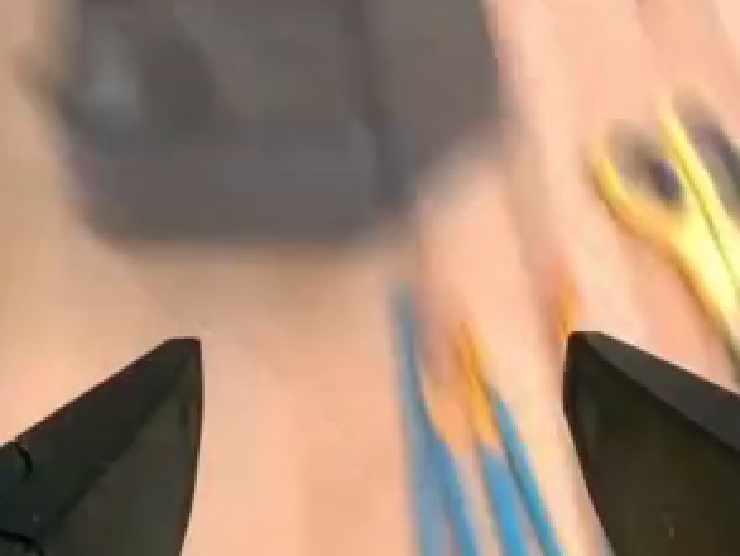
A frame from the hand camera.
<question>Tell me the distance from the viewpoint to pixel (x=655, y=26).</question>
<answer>39.8 cm.</answer>
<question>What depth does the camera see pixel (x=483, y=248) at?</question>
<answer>32.1 cm.</answer>
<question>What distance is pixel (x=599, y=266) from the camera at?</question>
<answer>33.3 cm.</answer>
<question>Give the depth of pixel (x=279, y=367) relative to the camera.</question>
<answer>28.0 cm.</answer>
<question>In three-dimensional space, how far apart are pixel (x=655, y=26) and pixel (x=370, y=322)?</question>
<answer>21.9 cm.</answer>
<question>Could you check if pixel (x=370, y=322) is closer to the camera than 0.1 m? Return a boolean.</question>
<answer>False</answer>
